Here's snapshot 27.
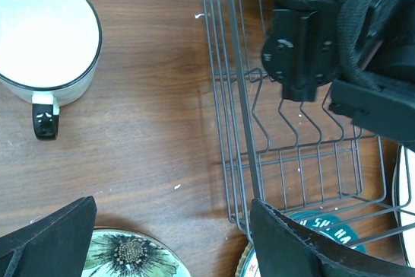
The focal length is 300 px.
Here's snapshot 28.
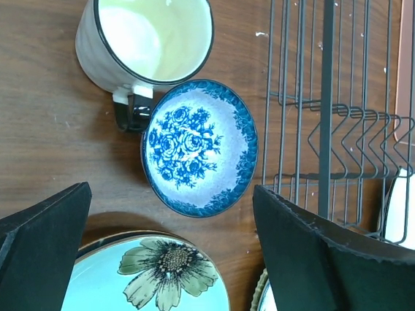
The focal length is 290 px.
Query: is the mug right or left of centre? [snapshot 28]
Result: Left.
